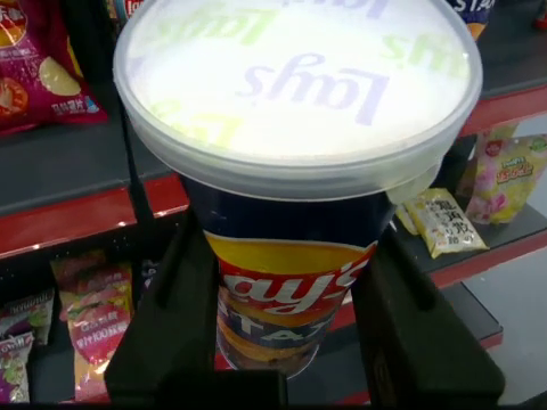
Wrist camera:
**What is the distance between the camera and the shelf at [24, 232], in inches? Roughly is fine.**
13 inches

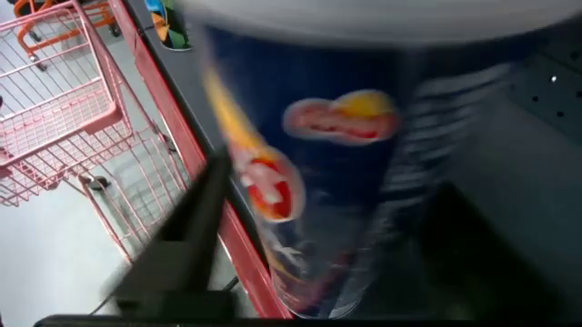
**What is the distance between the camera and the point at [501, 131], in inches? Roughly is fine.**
11 inches

